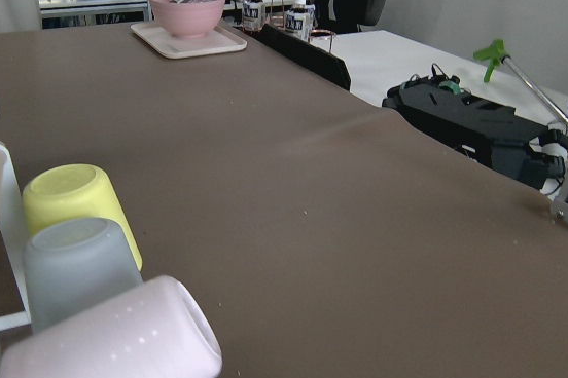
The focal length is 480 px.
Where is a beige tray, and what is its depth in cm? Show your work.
Pixel: (220, 40)
Edge pixels: (142, 38), (246, 45)
Apparent span = √((246 - 142)² + (45 - 38)²) = 104 px
True span ≈ 26.2 cm
Depth = focal length · true span / apparent span = 480 · 26.2 / 104 = 120.9 cm
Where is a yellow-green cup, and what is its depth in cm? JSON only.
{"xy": [67, 192], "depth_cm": 31.5}
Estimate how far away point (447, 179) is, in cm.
65.8
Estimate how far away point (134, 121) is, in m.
0.79
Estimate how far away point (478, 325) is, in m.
0.43
